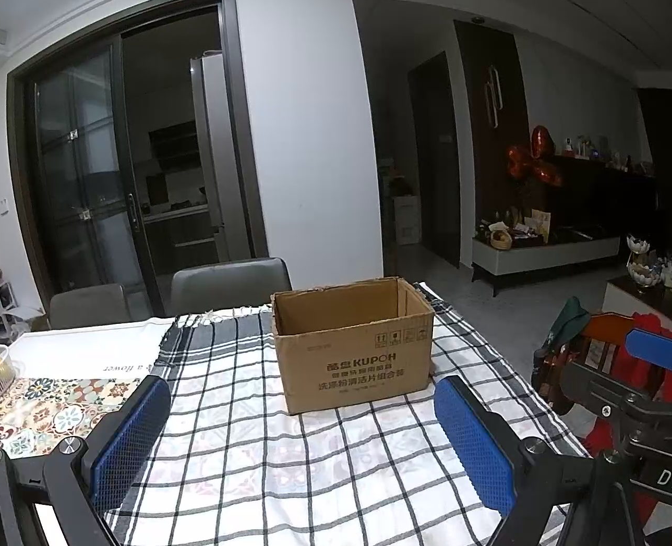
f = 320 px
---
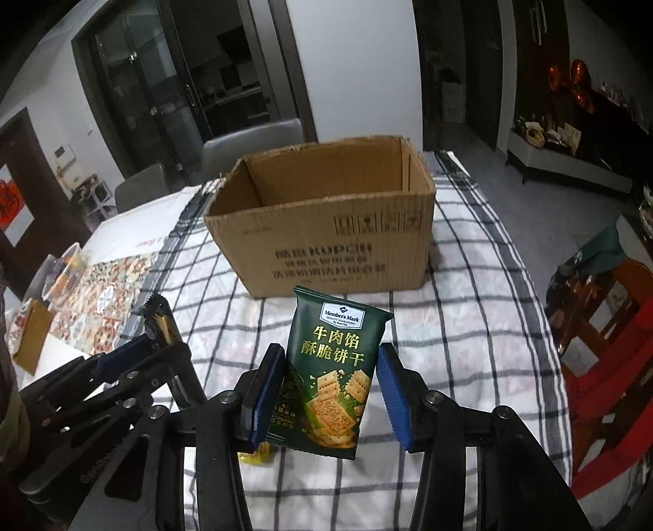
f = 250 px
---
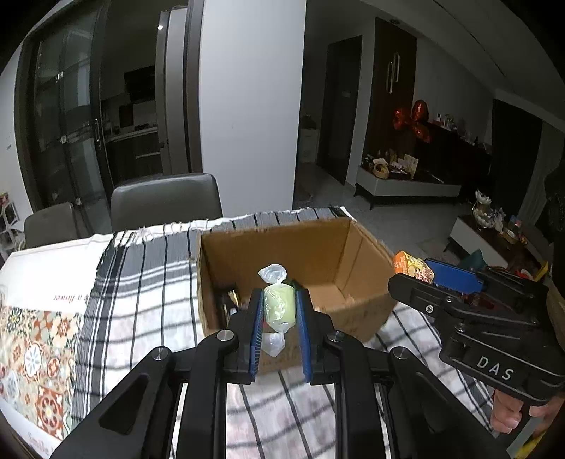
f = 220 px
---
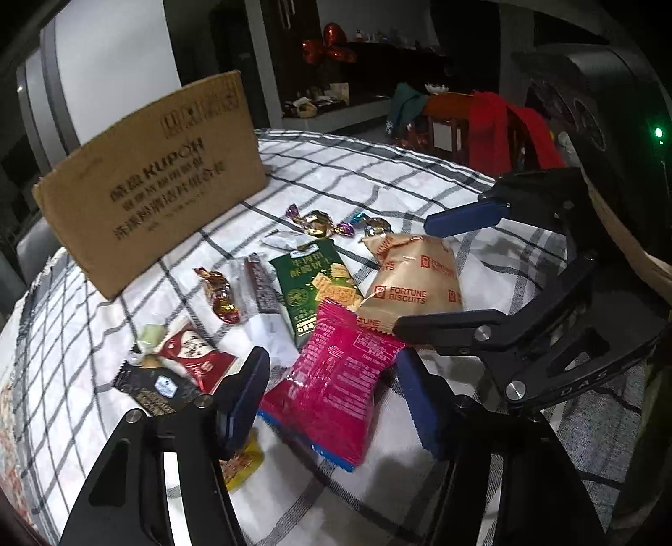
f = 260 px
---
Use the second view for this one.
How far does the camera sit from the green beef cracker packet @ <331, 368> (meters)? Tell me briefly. Approximately 0.11 meters.
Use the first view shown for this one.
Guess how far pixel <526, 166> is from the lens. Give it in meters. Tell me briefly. Depth: 2.29 meters.
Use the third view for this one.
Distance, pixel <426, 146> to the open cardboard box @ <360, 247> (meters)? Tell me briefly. Around 2.84 meters, point to point.
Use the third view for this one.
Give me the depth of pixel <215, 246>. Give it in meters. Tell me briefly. Approximately 0.28 meters.
